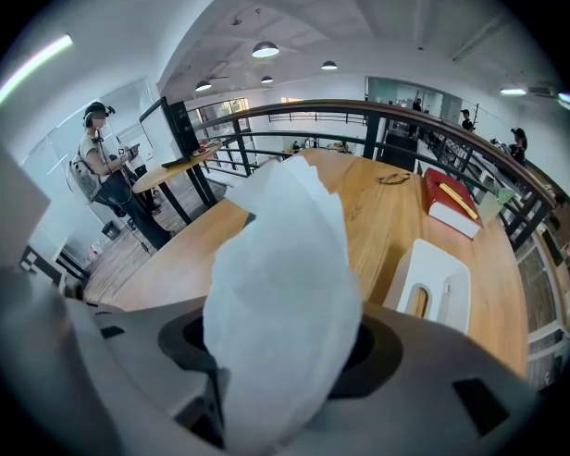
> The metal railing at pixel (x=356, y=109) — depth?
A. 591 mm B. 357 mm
A
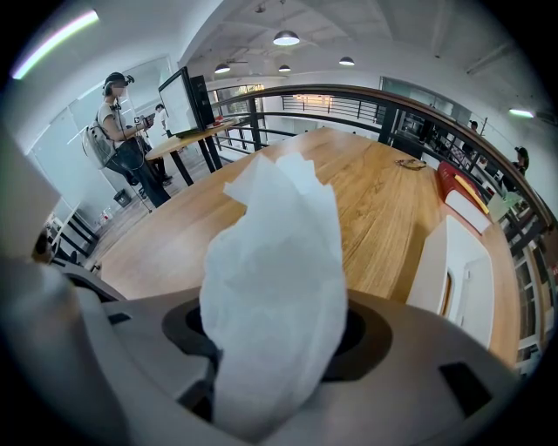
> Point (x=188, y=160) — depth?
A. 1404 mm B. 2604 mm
B
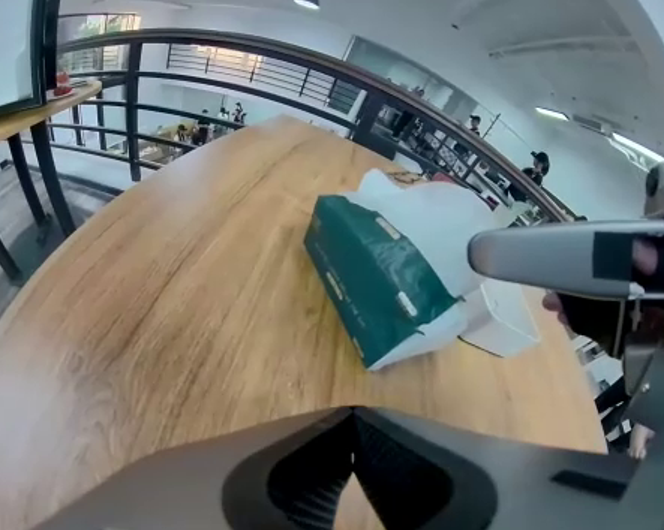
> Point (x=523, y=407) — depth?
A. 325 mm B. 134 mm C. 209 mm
C
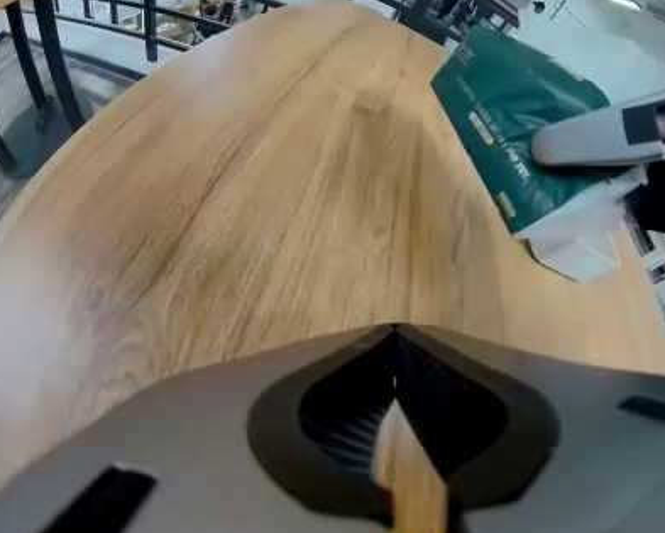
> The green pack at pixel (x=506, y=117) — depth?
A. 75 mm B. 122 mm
B
